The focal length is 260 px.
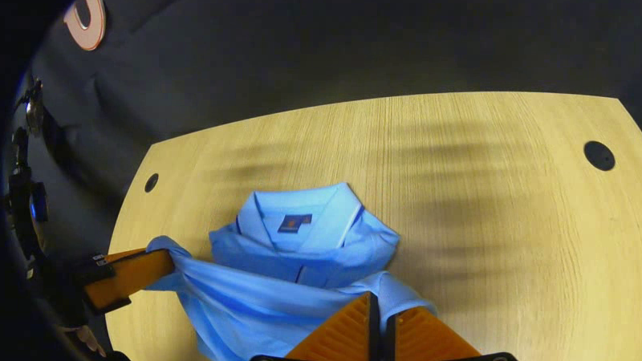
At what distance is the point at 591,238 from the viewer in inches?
5.98

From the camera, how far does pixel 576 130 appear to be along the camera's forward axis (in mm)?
230

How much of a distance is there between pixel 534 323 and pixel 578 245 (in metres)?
0.11

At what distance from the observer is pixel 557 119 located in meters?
0.25

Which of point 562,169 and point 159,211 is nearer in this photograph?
point 562,169

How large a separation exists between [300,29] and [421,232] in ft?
1.01

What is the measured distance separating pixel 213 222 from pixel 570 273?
47.0 centimetres

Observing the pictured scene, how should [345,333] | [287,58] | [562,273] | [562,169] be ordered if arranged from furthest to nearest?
1. [287,58]
2. [562,169]
3. [562,273]
4. [345,333]

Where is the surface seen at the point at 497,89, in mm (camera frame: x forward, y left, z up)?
(310, -269, 169)

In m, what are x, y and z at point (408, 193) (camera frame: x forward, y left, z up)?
(0.282, -0.099, -0.017)

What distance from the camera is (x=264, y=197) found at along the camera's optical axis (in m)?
0.35

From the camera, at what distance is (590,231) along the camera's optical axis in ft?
0.51

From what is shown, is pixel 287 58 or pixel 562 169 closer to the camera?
pixel 562 169

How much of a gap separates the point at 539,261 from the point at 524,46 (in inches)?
11.99

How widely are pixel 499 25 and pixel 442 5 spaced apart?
78mm

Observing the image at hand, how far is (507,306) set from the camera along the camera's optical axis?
164mm

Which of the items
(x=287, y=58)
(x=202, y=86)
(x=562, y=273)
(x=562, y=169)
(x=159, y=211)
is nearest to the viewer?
(x=562, y=273)

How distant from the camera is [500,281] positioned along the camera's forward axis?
0.594 feet

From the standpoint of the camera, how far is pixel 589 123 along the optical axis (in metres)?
0.22

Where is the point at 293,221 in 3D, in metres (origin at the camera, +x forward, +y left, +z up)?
(0.313, 0.035, -0.057)

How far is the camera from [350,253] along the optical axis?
0.25 meters

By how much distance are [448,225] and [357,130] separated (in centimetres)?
21.2

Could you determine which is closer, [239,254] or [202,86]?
[239,254]
